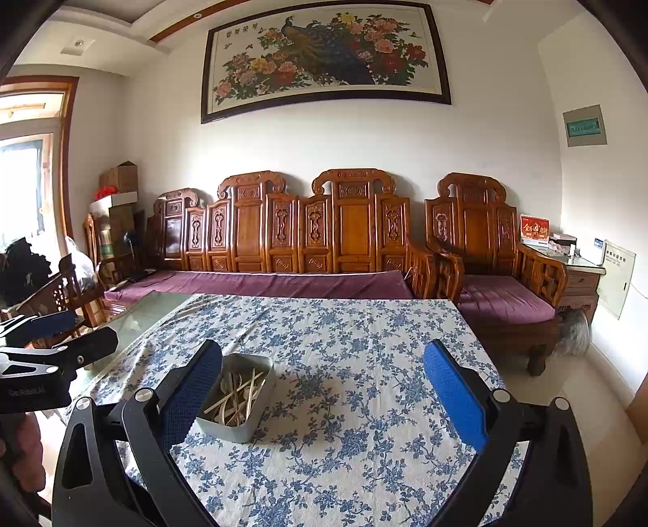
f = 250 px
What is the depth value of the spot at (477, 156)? 129.5 cm
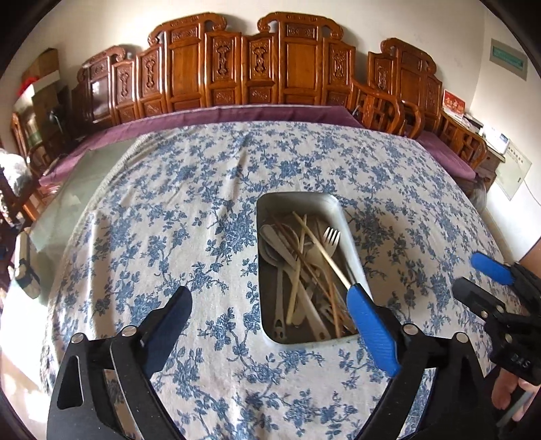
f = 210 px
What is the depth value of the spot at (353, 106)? 102.8 cm
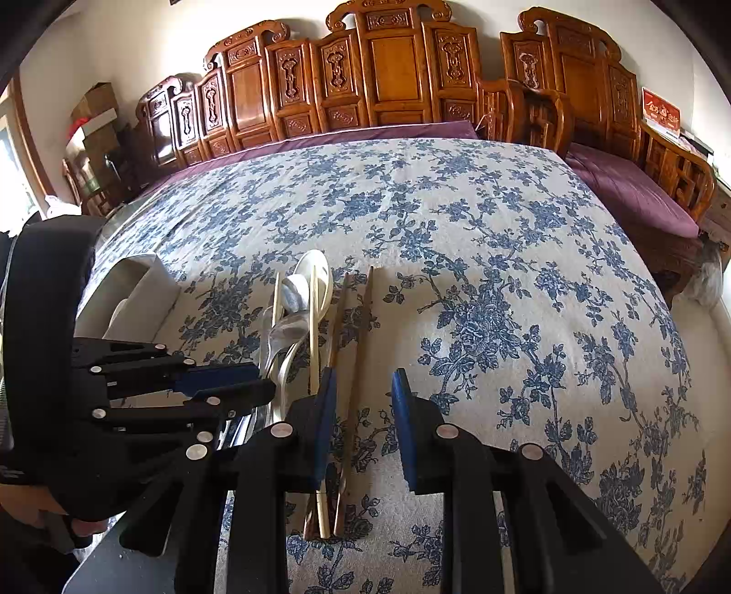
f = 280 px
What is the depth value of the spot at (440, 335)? 19.3 cm
